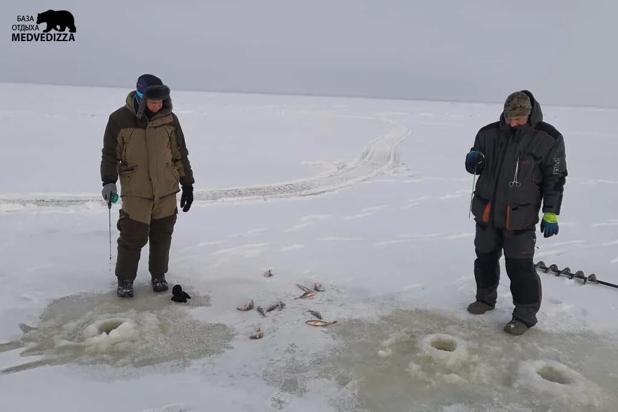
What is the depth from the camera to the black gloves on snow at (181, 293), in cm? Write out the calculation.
Edges: (171, 298), (191, 298)
True span across the line of sight ≈ 17.1 cm
Span in pixels = 191 - 171 = 20 px
Focal length ≈ 470 px
Distance from the camera = focal length * true span / span in pixels = 470 * 17.1 / 20 = 401.9 cm
